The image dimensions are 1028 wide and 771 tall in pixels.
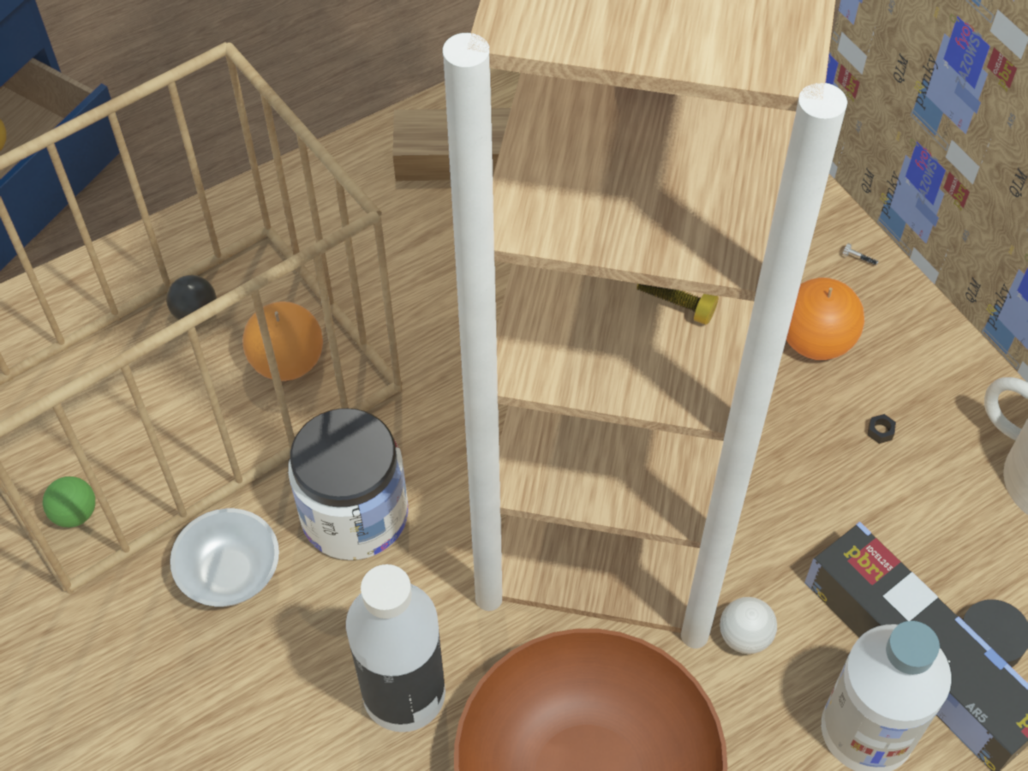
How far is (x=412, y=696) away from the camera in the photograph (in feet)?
3.35

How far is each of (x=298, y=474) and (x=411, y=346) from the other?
205 millimetres

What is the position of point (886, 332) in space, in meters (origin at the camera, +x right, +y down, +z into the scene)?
(0.301, -0.043, 1.250)

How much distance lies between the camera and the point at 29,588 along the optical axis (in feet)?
3.72

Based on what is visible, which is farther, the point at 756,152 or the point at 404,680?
the point at 404,680

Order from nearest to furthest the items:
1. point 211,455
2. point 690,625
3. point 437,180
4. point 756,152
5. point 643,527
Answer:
point 756,152
point 643,527
point 690,625
point 211,455
point 437,180

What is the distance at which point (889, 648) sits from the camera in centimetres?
94.9

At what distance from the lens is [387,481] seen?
1080 millimetres

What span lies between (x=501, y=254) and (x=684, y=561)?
1.411 ft

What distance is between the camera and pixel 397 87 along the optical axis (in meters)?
2.58

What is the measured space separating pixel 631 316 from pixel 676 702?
29.8 cm

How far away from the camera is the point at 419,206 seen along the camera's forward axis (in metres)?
1.32

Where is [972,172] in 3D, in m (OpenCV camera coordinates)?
(0.480, -0.223, 1.619)

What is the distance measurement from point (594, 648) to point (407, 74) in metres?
1.70

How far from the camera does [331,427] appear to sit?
3.591ft

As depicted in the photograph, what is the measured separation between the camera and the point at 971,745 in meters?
1.06

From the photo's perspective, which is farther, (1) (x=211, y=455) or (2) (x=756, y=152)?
(1) (x=211, y=455)
